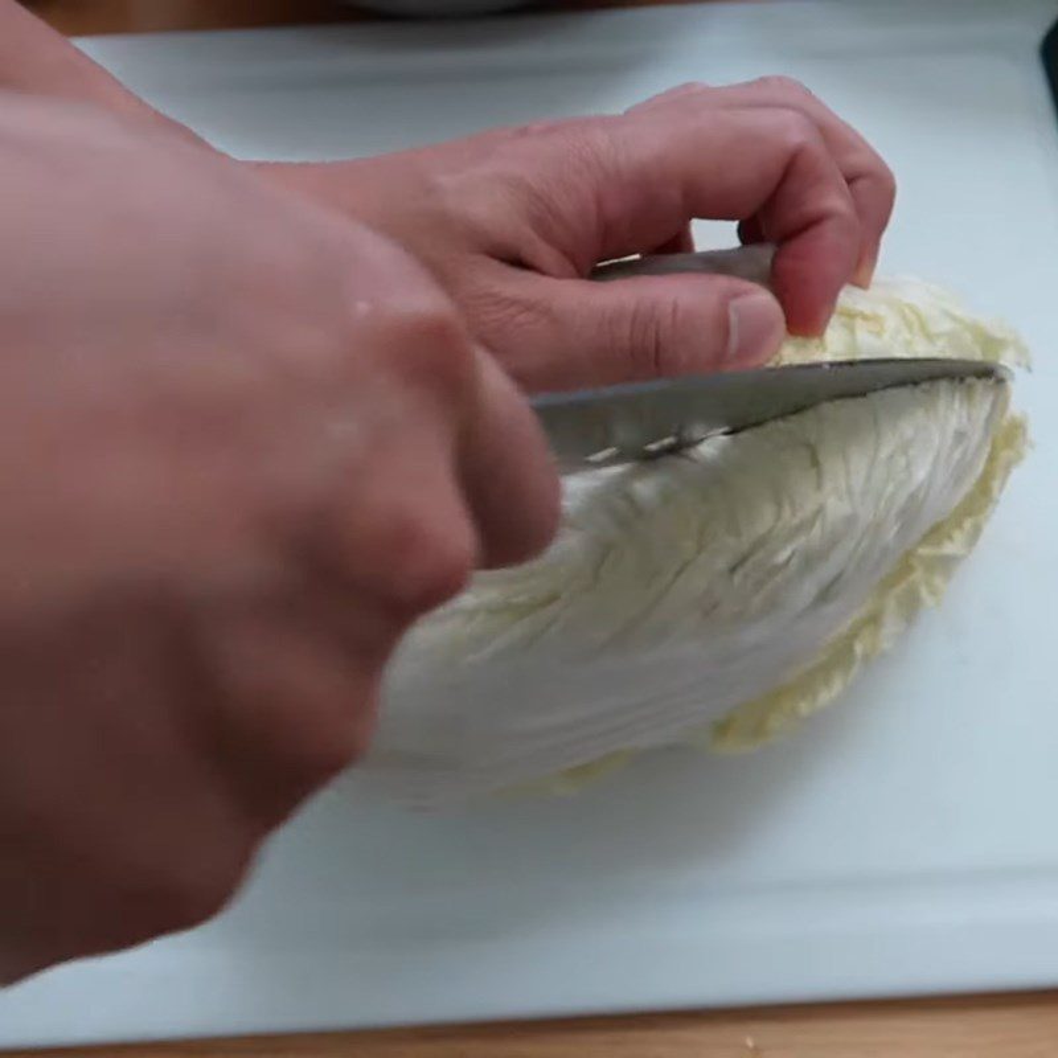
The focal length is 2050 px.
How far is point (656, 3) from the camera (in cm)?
77.6
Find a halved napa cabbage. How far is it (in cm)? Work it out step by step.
Location: (716, 577)
Opposite edges: (377, 783), (1022, 360)
Size in pixels = √((1022 - 377)² + (783 - 360)²) = 771 px
Real size ≈ 21.2 cm
Depth = focal length · real size / size in pixels = 2050 · 21.2 / 771 = 56.4 cm
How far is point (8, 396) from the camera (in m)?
0.320
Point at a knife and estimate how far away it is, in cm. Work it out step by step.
Location: (718, 404)
Opposite edges: (548, 435), (1004, 368)
Size in pixels = √((1004 - 548)² + (435 - 368)²) = 461 px
Real size ≈ 11.8 cm
Depth = focal length · real size / size in pixels = 2050 · 11.8 / 461 = 52.5 cm
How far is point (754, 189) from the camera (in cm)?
59.3
